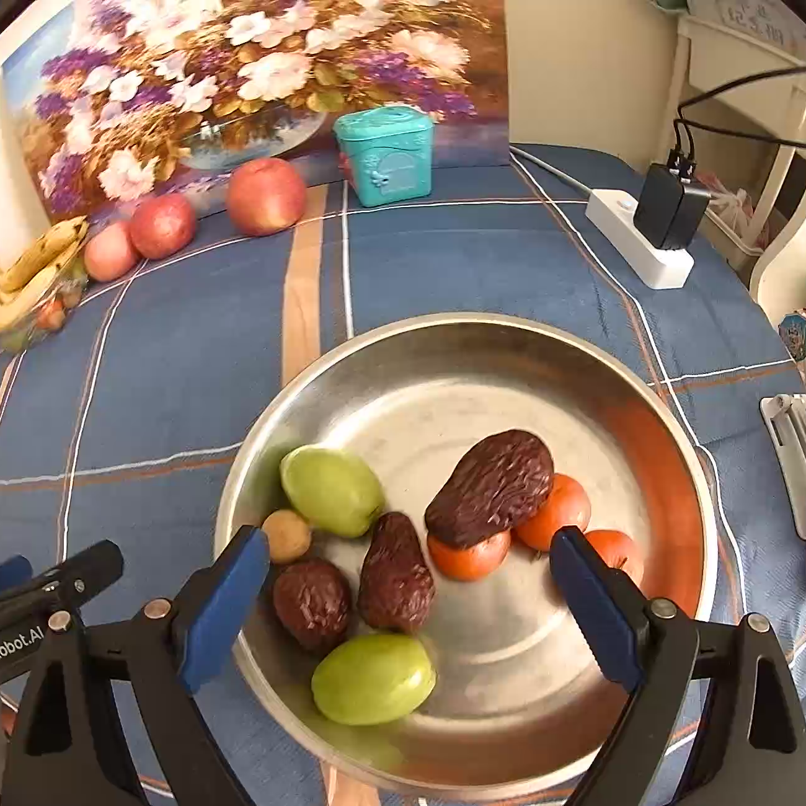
Compared with the silver bowl at <520, 712>, the teal box at <385, 144> sits to the left in the photo.
Along the camera's depth axis, the teal box at <385, 144> relative to the dark wrinkled date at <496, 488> is farther.
toward the white power strip, the camera-relative depth direction for the silver bowl at <520, 712>: farther
The answer for where the dark wrinkled date is vertically in the image relative to the teal box at <385, 144> is down.
The answer for where the silver bowl at <520, 712> is vertically in the image relative to the dark wrinkled date is down.
Carrying the teal box at <385, 144> to the white power strip means a horizontal move to the right in the frame.
